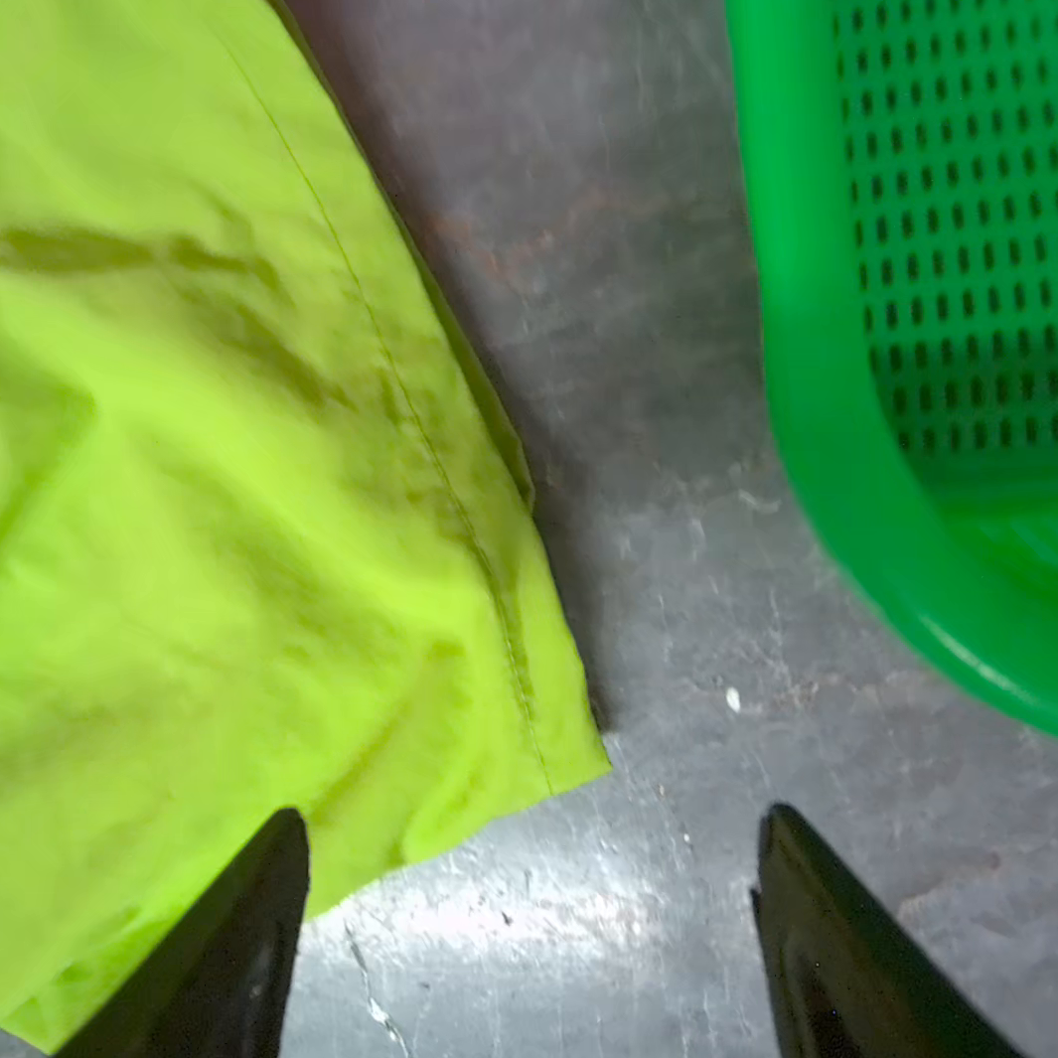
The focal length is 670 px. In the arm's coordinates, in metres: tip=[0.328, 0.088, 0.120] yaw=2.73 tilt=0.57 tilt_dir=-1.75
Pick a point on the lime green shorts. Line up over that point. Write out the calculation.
Lime green shorts: at (44, 470)
Where the gripper would land: (564, 697)
Offset right in the picture ~ -0.153 m
Offset up in the picture ~ 0.060 m
Picture right, in the arm's axes = (cos(yaw), sin(yaw)) = (cos(2.73), sin(2.73)) = (-0.916, 0.400)
Picture up, in the arm's axes = (-sin(yaw), cos(yaw)) = (-0.400, -0.916)
Move = offset right * picture right + offset up * picture up = -0.153 * (-0.916, 0.400) + 0.060 * (-0.400, -0.916) = (0.116, -0.116) m
Target = tip + move = (0.328, 0.088) + (0.116, -0.116) = (0.444, -0.028) m
Distance to move = sqrt(0.116**2 + (-0.116)**2) = 0.164 m
Lined up to begin with (within 0.02 m)? 0.164 >= 0.02, so no
